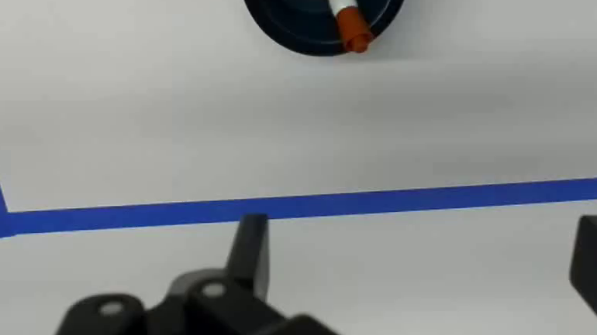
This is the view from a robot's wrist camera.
more distant of the spot at pixel x=18, y=87 / the spot at pixel x=146, y=328: the spot at pixel x=18, y=87
the spot at pixel x=315, y=45 z-depth: 36.3 centimetres
the spot at pixel x=537, y=145 depth from viewpoint: 50.7 centimetres
the spot at pixel x=564, y=217 depth (from camera): 54.5 centimetres
the spot at pixel x=385, y=78 distance from lens: 47.1 centimetres
